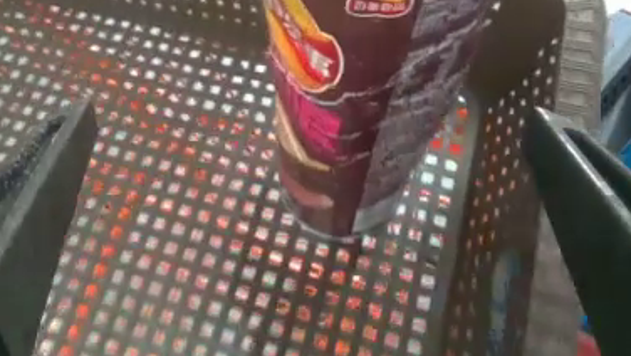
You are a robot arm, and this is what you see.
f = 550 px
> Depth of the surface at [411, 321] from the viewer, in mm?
Estimated at 287mm.
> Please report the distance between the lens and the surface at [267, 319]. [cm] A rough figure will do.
Close to 29cm.
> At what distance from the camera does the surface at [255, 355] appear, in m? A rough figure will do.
0.28m from the camera.
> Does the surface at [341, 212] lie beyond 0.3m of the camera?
No.
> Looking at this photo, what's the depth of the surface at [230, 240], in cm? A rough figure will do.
Depth: 30cm.
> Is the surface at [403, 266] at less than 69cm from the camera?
Yes.
